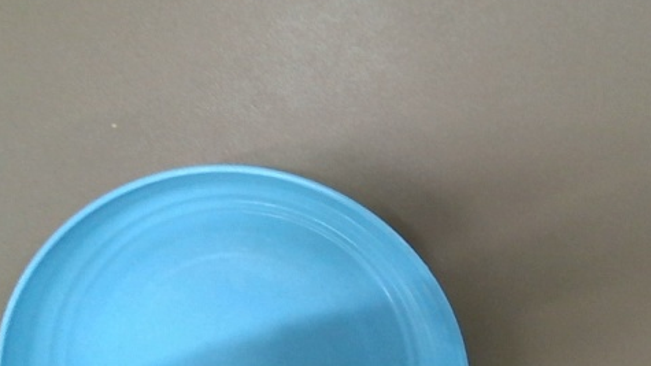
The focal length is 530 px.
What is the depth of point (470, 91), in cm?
22.3
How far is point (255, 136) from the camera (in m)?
0.229
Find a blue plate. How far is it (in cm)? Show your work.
Position in the image: (199, 276)
Edges: (2, 325), (451, 311)
Size in pixels = √((451 - 2)² + (325 - 311)²) = 449 px
Real size ≈ 18.2 cm
Depth = focal length · real size / size in pixels = 530 · 18.2 / 449 = 21.5 cm
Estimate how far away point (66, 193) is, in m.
0.235
